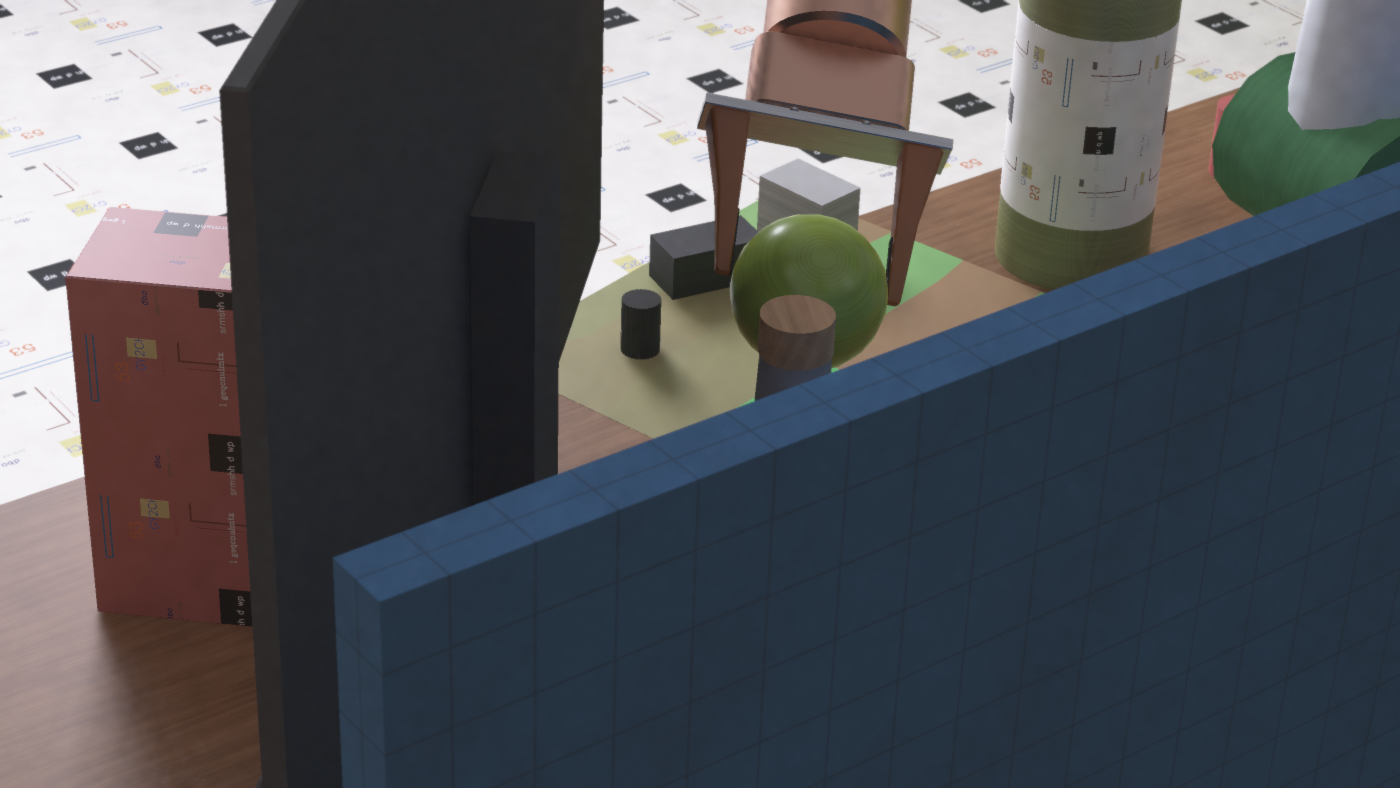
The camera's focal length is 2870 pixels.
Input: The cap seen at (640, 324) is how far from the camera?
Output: approximately 1.53m
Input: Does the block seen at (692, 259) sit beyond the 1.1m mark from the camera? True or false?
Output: true
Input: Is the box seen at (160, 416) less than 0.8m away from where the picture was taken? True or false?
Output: false
